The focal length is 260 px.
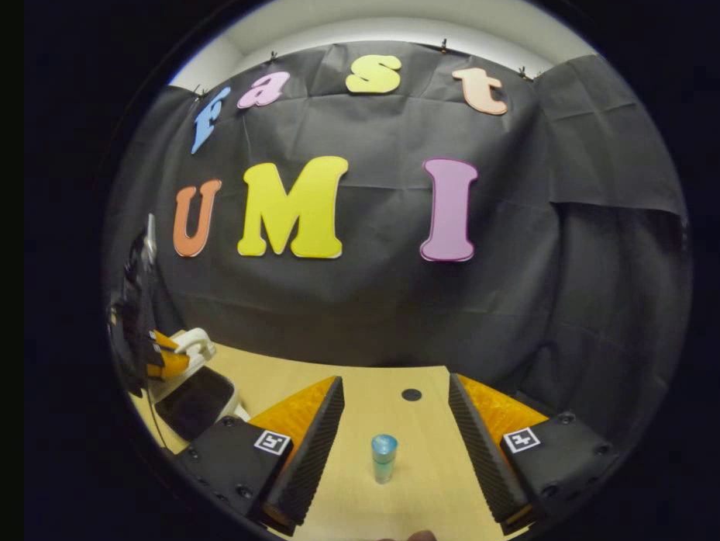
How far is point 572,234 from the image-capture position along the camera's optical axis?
699mm

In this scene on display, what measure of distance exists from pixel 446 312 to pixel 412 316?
0.350 feet

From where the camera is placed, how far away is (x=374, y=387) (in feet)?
2.110

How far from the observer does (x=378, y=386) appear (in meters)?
0.647

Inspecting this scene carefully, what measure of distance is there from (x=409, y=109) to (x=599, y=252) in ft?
2.791

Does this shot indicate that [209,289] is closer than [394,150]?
No

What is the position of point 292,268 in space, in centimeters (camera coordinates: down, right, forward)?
(-1.2, -19.9, 73.6)

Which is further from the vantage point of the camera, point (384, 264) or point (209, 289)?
point (209, 289)

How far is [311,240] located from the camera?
716 mm

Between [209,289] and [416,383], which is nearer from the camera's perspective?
[416,383]

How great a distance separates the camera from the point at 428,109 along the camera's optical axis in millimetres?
670

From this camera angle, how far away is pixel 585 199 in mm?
606

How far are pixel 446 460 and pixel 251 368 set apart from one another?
652 millimetres

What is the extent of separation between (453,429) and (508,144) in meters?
0.983

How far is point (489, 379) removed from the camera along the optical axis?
764 mm

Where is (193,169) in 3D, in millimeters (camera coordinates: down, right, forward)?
(-494, -709, 816)

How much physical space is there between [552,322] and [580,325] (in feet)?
0.403

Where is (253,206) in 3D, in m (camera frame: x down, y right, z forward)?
(-0.241, -0.352, 0.762)

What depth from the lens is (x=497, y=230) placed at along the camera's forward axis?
2.331 feet

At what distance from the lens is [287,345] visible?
785 millimetres

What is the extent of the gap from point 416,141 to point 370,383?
82.9cm
